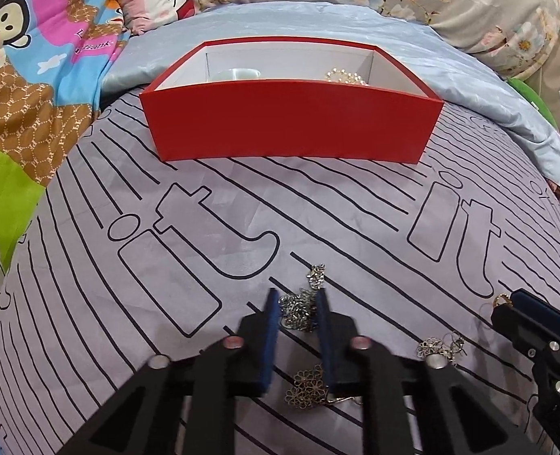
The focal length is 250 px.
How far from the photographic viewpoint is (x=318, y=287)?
131 millimetres

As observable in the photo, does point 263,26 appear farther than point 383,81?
Yes

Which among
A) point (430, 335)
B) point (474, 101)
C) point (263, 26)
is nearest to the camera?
point (430, 335)

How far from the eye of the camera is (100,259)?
0.445 feet

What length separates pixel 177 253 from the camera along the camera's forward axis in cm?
14.2

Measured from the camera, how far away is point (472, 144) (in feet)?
0.735

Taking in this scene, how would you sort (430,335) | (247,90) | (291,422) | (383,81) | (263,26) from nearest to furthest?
(291,422), (430,335), (247,90), (383,81), (263,26)

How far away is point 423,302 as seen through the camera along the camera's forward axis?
12.4 cm

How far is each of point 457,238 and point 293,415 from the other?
159mm

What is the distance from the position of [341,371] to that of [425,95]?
21.0 cm

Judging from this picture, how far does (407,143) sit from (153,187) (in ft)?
0.674

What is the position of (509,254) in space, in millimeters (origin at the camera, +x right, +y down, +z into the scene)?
(188, 22, 138)

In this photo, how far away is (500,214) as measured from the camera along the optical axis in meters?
0.162

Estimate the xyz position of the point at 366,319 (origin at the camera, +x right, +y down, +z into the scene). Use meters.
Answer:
(0.045, 0.049, 0.120)

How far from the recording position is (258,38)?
0.250 m

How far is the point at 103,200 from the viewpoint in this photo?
0.546ft

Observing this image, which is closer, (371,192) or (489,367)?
(489,367)

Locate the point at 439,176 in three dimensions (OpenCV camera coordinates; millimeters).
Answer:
(141, -47, 185)

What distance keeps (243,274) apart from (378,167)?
134mm

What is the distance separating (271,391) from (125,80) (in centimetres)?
42.3

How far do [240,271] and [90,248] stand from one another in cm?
11.5

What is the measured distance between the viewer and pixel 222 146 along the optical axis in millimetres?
184

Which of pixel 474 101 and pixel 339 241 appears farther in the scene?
pixel 474 101
